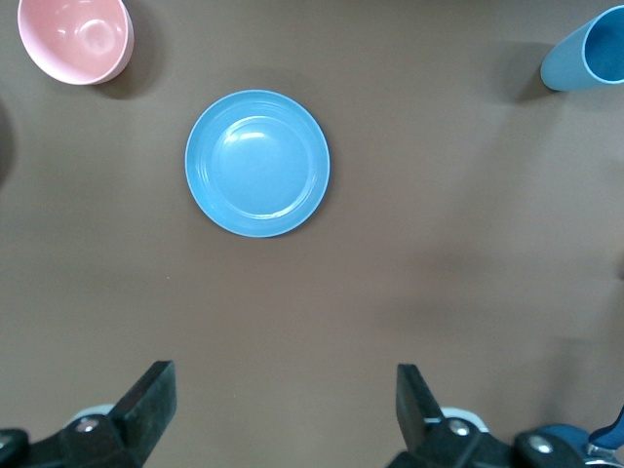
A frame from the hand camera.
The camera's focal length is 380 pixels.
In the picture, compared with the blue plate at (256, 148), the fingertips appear lower.
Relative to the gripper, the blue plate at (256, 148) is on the left.
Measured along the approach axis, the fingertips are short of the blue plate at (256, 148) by 0.386 m.
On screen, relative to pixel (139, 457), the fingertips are higher.
